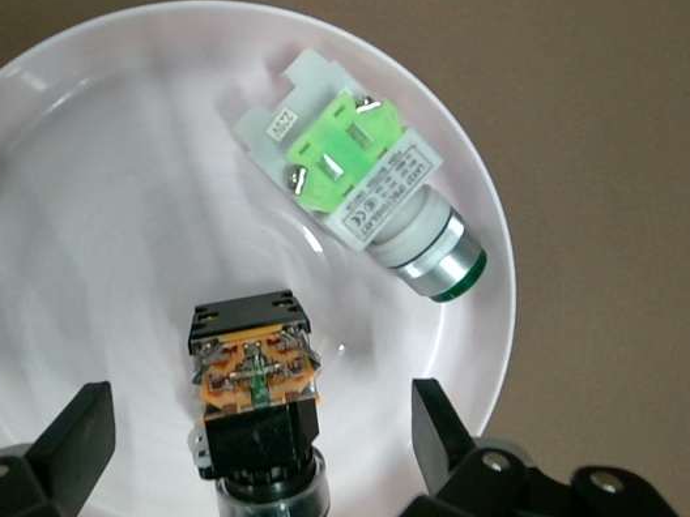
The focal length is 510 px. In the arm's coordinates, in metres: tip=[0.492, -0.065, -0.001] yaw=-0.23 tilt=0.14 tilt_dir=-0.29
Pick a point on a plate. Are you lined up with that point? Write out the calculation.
Plate: at (88, 203)
Going straight down, the gripper lands at: (262, 389)
Error right in the picture ≈ -0.051 m
Error up in the picture ≈ 0.062 m
Picture right, in the arm's axes = (cos(yaw), sin(yaw)) = (cos(-0.23), sin(-0.23)) = (0.974, -0.228)
Picture up, in the arm's axes = (-sin(yaw), cos(yaw)) = (0.228, 0.974)
Move = error right · picture right + error up · picture up = -0.051 · (0.974, -0.228) + 0.062 · (0.228, 0.974) = (-0.036, 0.072) m
Target = tip + move = (0.492, -0.065) + (-0.036, 0.072) = (0.456, 0.007) m
Length of the move = √((-0.036)² + 0.072²) = 0.080 m
Lined up (within 0.02 m)? 0.080 ≥ 0.02, so no
